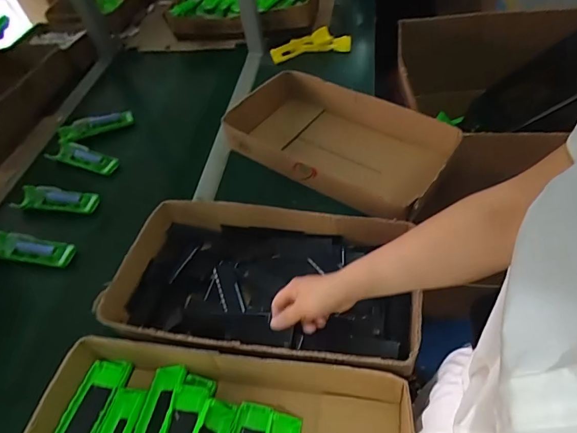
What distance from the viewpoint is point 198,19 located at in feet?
4.270

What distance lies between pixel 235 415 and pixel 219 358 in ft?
0.237

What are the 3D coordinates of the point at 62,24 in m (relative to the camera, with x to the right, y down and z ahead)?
(-0.731, -0.623, 1.382)

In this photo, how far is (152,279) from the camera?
2.128ft

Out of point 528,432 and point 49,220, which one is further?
point 49,220

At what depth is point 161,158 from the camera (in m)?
1.226

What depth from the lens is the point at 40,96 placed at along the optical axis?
3.609 feet

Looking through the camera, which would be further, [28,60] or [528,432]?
[28,60]

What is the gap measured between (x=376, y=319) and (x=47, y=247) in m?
0.593

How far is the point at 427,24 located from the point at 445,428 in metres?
1.058

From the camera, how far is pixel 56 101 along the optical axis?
113.3cm

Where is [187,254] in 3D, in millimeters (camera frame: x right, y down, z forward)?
(-166, 63, 689)

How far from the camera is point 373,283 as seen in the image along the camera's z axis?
47.3 centimetres

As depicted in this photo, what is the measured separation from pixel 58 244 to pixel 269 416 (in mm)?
515

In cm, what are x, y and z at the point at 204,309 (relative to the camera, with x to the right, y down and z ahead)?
(-12.4, 13.9, 62.0)

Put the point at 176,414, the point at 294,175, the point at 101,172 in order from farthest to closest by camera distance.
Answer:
the point at 101,172 → the point at 294,175 → the point at 176,414

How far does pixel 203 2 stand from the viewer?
134.1 cm

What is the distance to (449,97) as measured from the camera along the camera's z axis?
1.267 m

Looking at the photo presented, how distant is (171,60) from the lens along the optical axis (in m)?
1.437

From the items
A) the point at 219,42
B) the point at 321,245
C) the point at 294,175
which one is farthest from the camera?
the point at 219,42

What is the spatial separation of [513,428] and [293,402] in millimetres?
360

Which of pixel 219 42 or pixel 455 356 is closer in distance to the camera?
pixel 455 356

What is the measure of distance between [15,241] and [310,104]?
0.637m
